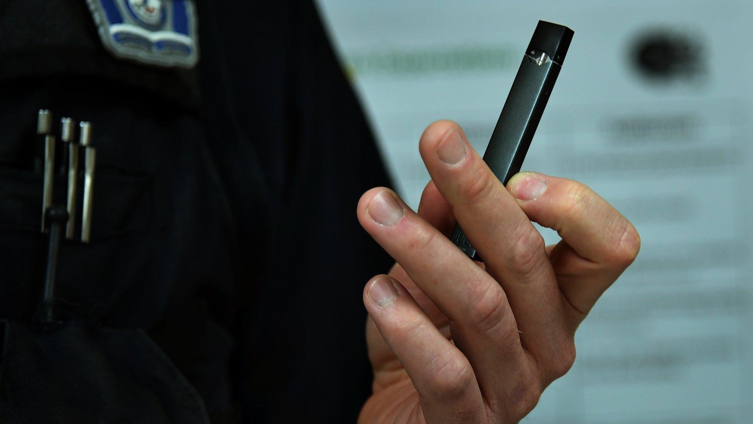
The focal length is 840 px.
Of the silver pen clip near [71, 175] and the black vape device near [523, 109], the camera is closer to the black vape device.
The physical length of the silver pen clip near [71, 175] comes to roughly 2 inches.
The span of the black vape device near [523, 109] along its longest direction is 3 inches.
